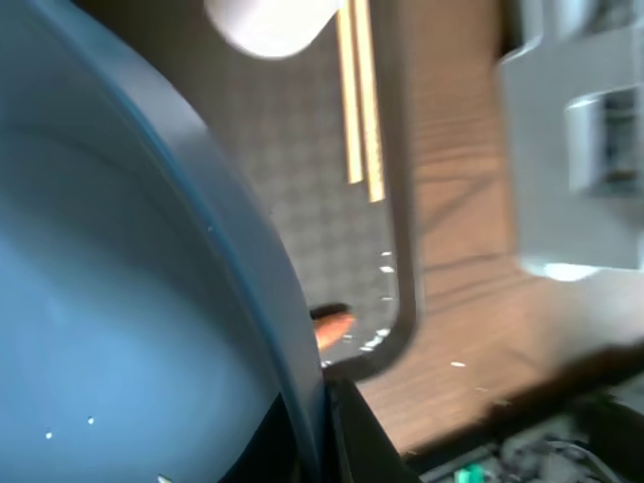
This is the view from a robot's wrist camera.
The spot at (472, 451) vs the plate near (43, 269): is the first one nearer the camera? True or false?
false
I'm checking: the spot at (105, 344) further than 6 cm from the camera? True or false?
true
